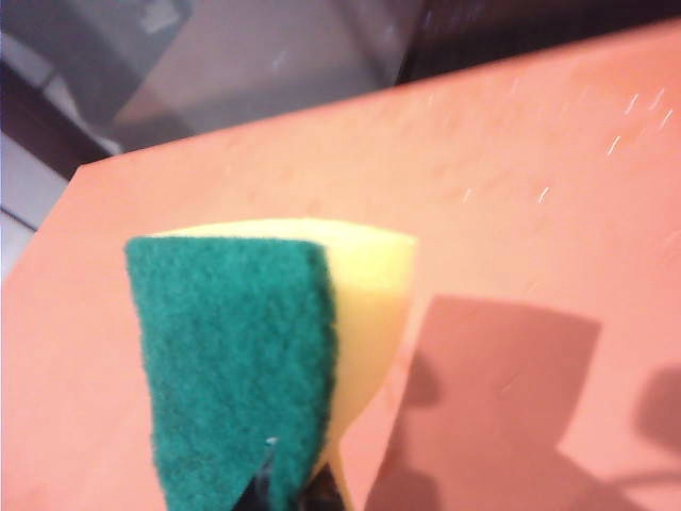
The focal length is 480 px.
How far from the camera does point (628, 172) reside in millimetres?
228

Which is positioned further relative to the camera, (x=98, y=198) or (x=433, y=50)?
(x=98, y=198)

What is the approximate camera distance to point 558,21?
1.074ft

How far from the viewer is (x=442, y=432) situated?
0.656 feet

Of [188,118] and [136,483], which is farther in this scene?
[188,118]

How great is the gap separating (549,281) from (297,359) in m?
0.17

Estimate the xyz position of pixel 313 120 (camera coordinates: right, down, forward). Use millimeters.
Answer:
(-27, -108, 393)

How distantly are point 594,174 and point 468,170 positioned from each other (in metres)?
0.07

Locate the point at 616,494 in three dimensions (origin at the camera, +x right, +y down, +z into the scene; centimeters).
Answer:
(8.9, 7.9, 16.0)

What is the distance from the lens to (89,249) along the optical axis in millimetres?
458

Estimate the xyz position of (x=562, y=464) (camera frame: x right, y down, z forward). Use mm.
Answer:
(77, 75, 173)

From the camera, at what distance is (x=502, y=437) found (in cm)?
18.8

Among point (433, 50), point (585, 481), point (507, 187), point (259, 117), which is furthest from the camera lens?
point (259, 117)

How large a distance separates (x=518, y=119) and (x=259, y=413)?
252 mm

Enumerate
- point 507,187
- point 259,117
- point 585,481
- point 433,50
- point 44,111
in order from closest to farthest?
point 585,481
point 507,187
point 433,50
point 259,117
point 44,111

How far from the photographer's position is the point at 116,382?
1.063 ft

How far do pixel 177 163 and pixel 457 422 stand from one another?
378 millimetres

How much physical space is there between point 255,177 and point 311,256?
12.66 inches

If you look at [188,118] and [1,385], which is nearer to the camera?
[1,385]

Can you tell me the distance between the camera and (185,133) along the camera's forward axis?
0.54 m

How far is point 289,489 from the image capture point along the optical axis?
3.14 inches

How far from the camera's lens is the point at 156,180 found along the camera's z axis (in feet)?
1.55

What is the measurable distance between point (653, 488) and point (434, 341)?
9.8cm
